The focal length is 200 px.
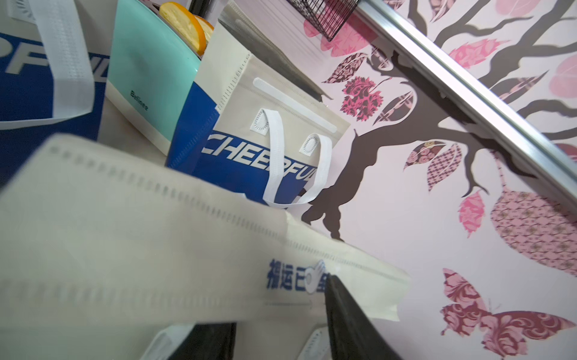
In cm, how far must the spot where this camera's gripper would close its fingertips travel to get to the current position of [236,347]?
3.6

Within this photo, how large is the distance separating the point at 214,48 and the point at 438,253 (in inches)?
20.49

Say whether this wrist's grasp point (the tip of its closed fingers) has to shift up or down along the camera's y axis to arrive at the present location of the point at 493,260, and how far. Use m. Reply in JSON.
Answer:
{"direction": "down", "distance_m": 0.099}

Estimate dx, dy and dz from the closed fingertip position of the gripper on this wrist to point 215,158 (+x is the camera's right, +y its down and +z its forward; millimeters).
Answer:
(-81, -67, 151)

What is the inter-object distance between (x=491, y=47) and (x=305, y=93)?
314 millimetres

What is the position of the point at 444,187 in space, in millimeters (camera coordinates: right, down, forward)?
(310, 25, 383)

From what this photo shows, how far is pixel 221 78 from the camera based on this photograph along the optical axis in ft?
0.743

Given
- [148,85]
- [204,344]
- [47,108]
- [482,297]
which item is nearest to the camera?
[204,344]

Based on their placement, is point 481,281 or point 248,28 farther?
point 481,281

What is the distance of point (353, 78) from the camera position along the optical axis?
0.425 m

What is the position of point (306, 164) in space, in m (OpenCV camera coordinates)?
(0.041, -0.012, 0.321)

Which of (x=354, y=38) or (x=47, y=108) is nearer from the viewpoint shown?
(x=47, y=108)

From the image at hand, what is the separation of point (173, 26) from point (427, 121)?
475 mm

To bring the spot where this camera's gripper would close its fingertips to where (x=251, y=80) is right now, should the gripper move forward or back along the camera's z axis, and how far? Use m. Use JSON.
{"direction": "forward", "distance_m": 0.115}

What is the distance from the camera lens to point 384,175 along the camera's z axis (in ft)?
1.414

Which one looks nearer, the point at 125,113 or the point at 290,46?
the point at 125,113

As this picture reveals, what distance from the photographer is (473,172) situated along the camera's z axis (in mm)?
359

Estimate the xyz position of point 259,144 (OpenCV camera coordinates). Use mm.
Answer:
(-28, -35, 263)

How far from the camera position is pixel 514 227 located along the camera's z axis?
1.137 ft

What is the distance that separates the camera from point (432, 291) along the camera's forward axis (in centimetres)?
42.7

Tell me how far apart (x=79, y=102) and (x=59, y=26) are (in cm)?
5.7

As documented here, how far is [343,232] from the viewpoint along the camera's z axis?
1.644 ft

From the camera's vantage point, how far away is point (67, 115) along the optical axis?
19.1 cm

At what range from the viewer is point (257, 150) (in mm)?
267

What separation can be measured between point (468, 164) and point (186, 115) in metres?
0.476

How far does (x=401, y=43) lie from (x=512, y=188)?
293mm

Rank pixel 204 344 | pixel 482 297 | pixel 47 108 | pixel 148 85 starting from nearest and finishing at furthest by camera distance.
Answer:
1. pixel 204 344
2. pixel 47 108
3. pixel 148 85
4. pixel 482 297
